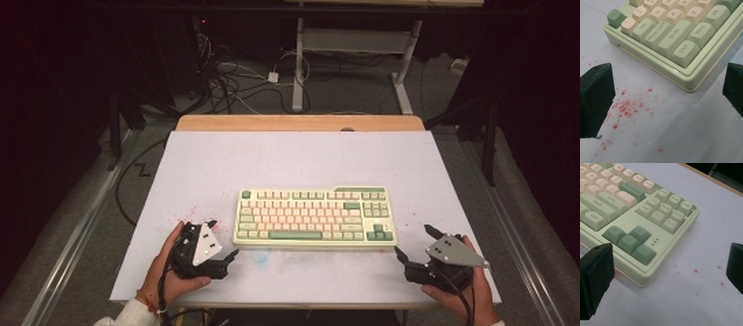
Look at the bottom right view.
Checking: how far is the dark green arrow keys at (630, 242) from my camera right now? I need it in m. Roughly 0.154 m from the viewpoint.
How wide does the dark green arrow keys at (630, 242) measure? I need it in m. I'd say 0.016 m.
